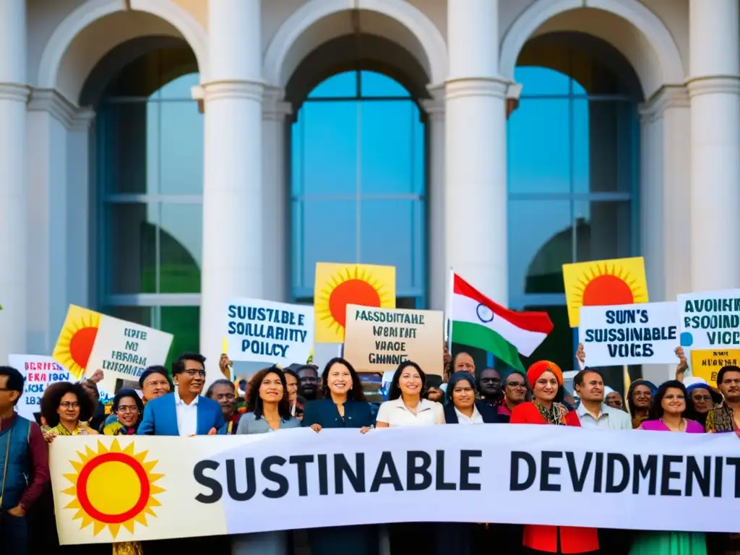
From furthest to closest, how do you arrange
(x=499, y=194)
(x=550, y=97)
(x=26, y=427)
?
(x=550, y=97), (x=499, y=194), (x=26, y=427)

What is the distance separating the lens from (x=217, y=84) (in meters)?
18.6

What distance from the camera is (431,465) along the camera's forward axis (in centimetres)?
874

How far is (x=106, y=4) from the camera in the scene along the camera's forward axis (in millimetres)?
20141

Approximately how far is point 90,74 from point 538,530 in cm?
1699

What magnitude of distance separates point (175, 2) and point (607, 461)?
13.6m

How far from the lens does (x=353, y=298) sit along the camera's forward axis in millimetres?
14031

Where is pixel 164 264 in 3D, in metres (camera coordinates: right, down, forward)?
(-4.13, -0.25, 23.59)

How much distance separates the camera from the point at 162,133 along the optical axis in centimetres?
2358

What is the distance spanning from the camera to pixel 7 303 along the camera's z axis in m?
18.8

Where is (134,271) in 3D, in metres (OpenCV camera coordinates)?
(-4.76, -0.12, 23.70)

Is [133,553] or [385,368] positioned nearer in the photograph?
[133,553]

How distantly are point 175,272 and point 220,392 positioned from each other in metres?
12.6

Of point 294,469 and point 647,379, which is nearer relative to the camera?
point 294,469

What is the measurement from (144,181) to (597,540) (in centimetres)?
1661

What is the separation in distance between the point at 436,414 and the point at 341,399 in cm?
75

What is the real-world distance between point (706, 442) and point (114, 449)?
4.41m

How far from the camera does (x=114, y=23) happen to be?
20.8 m

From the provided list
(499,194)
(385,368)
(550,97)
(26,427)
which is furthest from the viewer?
(550,97)

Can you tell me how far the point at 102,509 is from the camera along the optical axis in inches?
340

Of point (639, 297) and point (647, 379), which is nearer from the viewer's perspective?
point (639, 297)

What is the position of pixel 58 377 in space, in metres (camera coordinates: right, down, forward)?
(-3.81, 1.23, 14.38)

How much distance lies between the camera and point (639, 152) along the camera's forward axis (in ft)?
75.2
